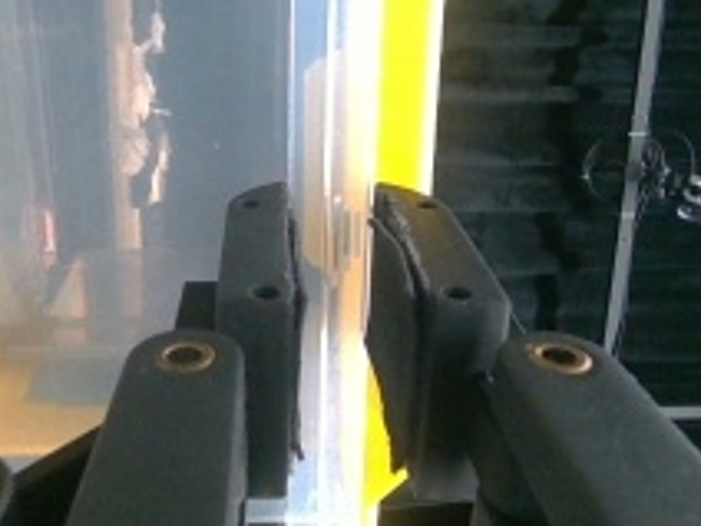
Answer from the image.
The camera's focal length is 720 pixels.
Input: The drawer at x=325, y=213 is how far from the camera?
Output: 103 millimetres
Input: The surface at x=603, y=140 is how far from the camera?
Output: 2138 millimetres
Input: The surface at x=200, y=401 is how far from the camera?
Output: 65 millimetres
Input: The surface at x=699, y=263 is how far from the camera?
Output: 2269 millimetres
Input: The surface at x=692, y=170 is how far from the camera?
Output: 2115 millimetres
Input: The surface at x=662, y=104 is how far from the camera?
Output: 2117 millimetres
